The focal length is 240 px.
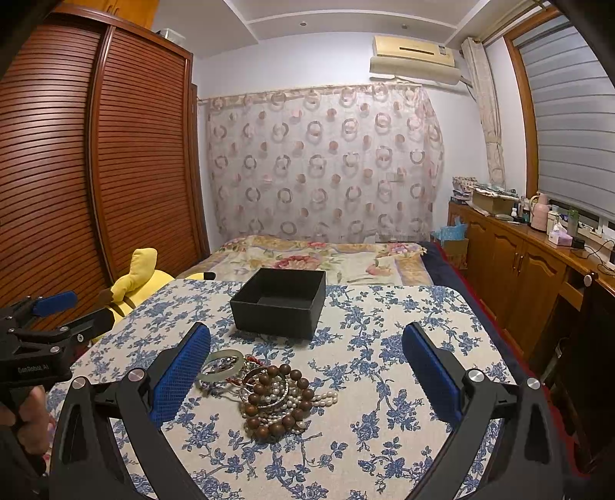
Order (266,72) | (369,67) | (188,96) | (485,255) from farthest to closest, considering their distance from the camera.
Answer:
(266,72) > (369,67) > (485,255) > (188,96)

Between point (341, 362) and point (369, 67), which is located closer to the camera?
point (341, 362)

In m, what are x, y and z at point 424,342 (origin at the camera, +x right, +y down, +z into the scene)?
(0.051, 0.036, 0.089)

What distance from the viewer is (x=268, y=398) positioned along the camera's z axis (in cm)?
21.9

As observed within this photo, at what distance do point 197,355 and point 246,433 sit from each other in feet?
0.558

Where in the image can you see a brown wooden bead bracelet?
(277,400)

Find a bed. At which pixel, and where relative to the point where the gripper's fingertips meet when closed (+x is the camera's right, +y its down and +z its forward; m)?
(319, 258), offset (0.077, -0.044, 1.262)

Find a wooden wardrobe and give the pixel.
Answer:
(96, 162)

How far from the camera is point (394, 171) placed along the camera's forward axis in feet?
6.470

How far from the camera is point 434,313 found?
367 millimetres

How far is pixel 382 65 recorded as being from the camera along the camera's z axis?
148.4 cm

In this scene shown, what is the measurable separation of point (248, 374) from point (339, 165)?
6.843ft

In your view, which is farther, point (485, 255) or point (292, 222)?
point (292, 222)

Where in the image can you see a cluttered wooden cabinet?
(531, 254)

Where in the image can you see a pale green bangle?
(221,365)

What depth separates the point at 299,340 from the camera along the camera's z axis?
0.340 m

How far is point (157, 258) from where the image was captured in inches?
41.45

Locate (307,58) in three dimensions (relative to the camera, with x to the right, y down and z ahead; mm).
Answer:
(13, -1952, 1688)

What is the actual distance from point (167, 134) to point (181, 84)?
38.0 centimetres

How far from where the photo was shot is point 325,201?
2.185 m

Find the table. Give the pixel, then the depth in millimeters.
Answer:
(404, 308), 394 millimeters

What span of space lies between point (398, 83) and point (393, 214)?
131.1 cm

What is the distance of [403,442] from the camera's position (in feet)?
0.556
